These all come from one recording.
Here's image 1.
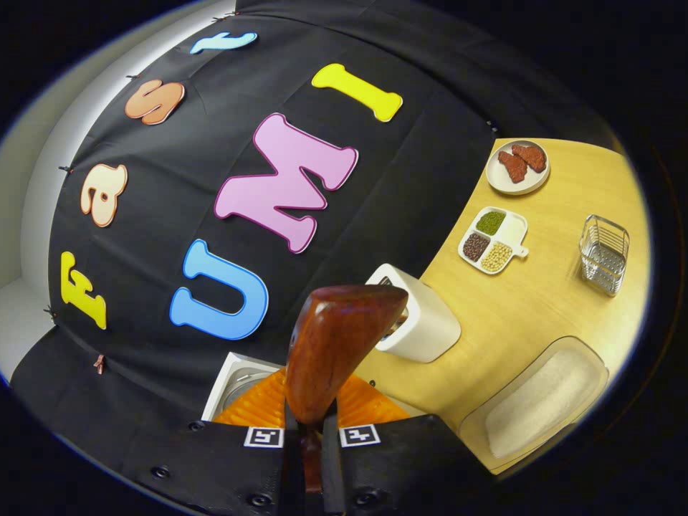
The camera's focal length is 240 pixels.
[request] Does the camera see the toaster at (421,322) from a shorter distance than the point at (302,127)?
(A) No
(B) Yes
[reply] (B) Yes
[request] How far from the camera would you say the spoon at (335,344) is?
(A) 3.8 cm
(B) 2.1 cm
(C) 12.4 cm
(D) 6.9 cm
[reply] (D) 6.9 cm
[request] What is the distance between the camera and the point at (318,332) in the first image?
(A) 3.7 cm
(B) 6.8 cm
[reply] (B) 6.8 cm
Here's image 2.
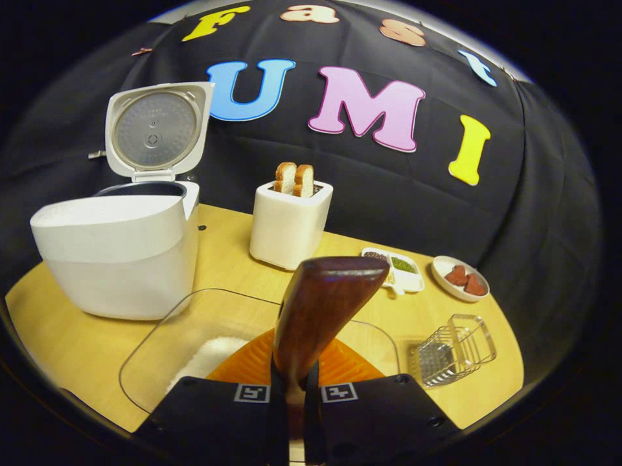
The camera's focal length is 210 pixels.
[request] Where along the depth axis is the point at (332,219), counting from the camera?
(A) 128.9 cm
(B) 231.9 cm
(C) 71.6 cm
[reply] (C) 71.6 cm
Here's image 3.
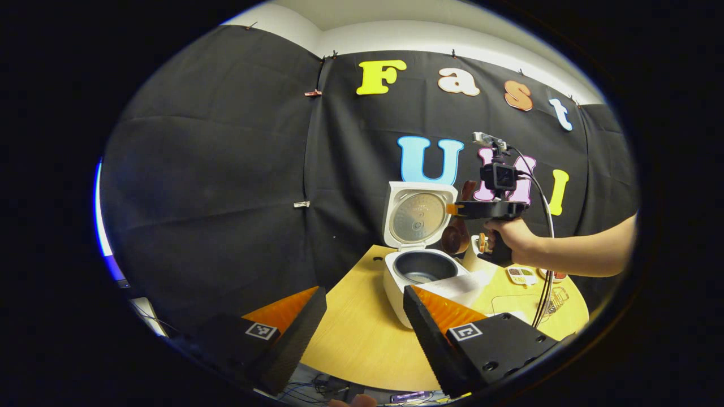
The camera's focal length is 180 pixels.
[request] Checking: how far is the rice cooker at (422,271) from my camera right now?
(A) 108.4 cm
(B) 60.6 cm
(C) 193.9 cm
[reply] (B) 60.6 cm
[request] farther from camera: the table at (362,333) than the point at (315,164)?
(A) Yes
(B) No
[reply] (B) No
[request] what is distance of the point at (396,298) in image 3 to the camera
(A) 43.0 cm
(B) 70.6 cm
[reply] (A) 43.0 cm
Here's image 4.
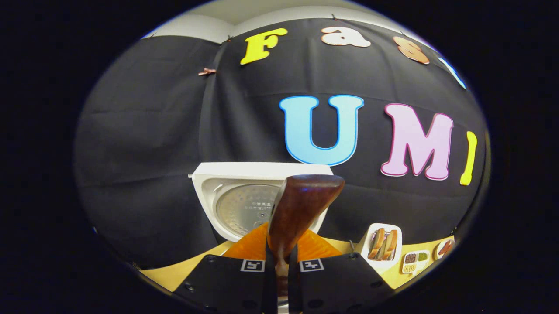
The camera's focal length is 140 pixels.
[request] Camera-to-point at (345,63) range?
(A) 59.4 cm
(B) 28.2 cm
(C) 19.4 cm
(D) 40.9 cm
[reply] (D) 40.9 cm
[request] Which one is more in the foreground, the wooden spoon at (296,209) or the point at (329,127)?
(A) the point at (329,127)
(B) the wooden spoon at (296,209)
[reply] (B) the wooden spoon at (296,209)
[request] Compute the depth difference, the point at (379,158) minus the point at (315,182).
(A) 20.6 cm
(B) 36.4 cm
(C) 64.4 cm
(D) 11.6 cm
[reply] (B) 36.4 cm
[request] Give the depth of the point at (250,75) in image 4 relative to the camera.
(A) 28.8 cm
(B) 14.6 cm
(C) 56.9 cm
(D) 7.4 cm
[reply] (C) 56.9 cm
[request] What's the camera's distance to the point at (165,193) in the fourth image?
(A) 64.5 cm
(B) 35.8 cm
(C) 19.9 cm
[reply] (A) 64.5 cm
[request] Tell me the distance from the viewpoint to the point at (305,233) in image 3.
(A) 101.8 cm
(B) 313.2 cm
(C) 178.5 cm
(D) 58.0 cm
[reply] (A) 101.8 cm
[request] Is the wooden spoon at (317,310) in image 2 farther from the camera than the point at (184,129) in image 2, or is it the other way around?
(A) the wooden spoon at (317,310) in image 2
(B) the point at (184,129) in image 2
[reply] (B) the point at (184,129) in image 2
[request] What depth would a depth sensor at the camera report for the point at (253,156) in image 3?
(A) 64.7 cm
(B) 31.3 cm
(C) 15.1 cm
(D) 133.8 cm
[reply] (A) 64.7 cm
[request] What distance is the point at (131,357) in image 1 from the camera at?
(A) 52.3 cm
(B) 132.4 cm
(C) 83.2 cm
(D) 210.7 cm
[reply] (A) 52.3 cm
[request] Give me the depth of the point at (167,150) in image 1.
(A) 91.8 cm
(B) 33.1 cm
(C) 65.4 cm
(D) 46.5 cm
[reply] (D) 46.5 cm
